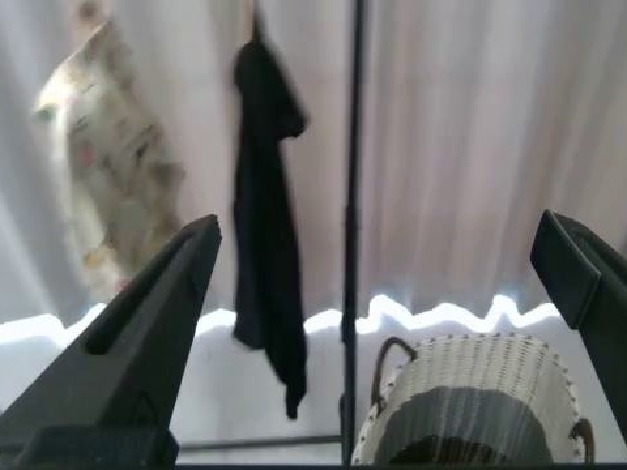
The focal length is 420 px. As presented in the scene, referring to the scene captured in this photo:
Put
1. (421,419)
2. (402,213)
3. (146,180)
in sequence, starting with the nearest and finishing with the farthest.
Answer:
(146,180) → (421,419) → (402,213)

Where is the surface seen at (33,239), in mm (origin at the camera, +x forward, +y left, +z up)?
(1311, 834, -13)

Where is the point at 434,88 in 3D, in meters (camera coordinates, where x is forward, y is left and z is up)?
(1.017, -0.301, 0.365)

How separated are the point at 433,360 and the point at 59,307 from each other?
1232 millimetres

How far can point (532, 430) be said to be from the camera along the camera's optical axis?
84.4 centimetres

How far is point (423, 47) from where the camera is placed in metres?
0.971

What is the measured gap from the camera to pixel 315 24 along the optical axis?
95.3 centimetres

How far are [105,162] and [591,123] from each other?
1137mm

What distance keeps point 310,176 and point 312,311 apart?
19.92 inches

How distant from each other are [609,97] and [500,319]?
0.772 metres

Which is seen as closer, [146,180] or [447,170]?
[146,180]

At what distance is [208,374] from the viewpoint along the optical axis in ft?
4.294

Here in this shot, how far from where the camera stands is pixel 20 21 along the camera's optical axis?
0.990 meters

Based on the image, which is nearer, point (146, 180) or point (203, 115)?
point (146, 180)

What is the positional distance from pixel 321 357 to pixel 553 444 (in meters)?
0.732

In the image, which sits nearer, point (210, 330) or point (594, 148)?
point (594, 148)

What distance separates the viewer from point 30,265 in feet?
4.462

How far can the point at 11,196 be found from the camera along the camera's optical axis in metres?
1.234

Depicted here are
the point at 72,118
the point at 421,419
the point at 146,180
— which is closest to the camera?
the point at 72,118

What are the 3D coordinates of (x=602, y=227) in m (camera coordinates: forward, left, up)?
(1.211, -0.887, 0.022)

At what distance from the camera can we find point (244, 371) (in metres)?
1.314

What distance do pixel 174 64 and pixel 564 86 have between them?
97.1 cm

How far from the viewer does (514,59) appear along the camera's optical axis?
3.186 ft
